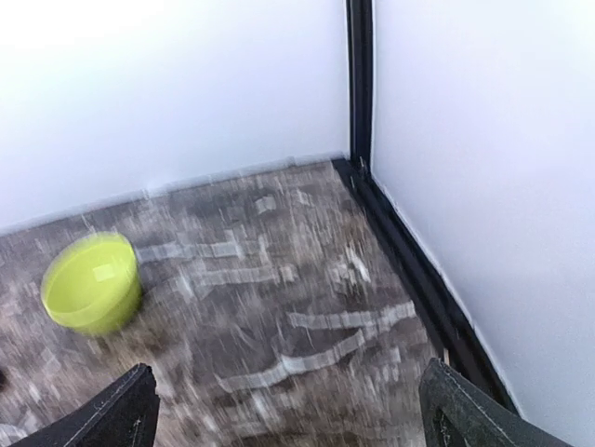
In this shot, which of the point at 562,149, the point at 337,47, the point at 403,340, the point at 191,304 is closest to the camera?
the point at 562,149

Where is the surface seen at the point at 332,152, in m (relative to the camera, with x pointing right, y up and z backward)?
(0.074, 0.123, -0.534)

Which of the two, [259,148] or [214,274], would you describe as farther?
[259,148]

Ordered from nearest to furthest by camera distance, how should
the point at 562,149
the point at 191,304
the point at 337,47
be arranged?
the point at 562,149, the point at 191,304, the point at 337,47

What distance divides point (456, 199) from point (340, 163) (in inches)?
9.54

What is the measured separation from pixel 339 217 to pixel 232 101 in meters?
0.237

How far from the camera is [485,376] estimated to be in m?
0.227

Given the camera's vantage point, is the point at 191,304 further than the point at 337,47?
No

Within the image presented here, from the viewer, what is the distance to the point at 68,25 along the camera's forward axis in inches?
12.56

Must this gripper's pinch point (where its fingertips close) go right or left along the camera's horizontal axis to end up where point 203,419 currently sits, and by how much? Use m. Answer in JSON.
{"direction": "left", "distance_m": 0.069}

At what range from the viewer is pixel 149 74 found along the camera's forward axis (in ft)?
1.307

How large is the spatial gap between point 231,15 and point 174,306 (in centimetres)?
38.1

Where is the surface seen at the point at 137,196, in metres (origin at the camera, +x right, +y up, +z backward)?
(-0.259, 0.048, -0.501)

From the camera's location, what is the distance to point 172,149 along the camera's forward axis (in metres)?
0.477

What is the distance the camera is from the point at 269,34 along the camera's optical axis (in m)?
0.399

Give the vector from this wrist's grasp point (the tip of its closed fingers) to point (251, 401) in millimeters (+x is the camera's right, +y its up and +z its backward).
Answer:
(-30, -89, -132)

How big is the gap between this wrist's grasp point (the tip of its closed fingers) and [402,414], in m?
0.166

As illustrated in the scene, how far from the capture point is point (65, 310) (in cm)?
27.1

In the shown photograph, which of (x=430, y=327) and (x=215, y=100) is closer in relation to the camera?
(x=430, y=327)

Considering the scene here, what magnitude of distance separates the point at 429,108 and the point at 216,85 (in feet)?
0.972

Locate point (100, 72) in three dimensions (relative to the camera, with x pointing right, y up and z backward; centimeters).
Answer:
(-27.6, 22.3, -37.6)

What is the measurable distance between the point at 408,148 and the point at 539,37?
245 mm

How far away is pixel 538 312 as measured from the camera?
0.629 ft

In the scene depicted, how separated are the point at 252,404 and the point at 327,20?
480 mm

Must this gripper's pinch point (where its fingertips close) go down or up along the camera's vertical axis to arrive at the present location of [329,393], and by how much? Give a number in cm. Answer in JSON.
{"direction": "down", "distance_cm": 8.0}

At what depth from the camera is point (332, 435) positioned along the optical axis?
198mm

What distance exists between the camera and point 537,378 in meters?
0.186
